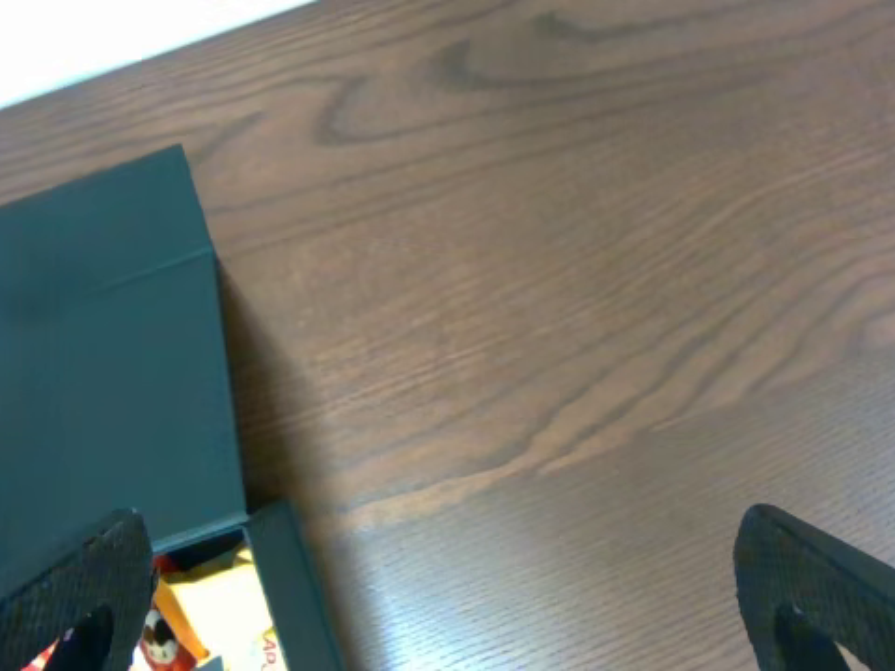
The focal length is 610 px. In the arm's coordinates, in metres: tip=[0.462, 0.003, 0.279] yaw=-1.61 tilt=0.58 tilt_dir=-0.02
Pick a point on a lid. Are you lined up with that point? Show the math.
Lid: at (69, 412)
Spot straight below the gripper: (442, 458)
Gap right in the picture ≈ -0.213 m
Gap up in the picture ≈ 0.025 m
Picture right, in the arm's axes = (cos(yaw), sin(yaw)) = (cos(-1.61), sin(-1.61)) = (-0.039, -0.999)
Picture up, in the arm's axes = (-sin(yaw), cos(yaw)) = (0.999, -0.039)
Move = gap right * picture right + gap up * picture up = -0.213 * (-0.039, -0.999) + 0.025 * (0.999, -0.039) = (0.033, 0.212) m
Goal = tip + move = (0.462, 0.003) + (0.033, 0.212) = (0.495, 0.215) m
Length of the move = sqrt(0.033^2 + 0.212^2) = 0.215 m
Lined up (within 0.02 m)? 0.215 >= 0.02, so no
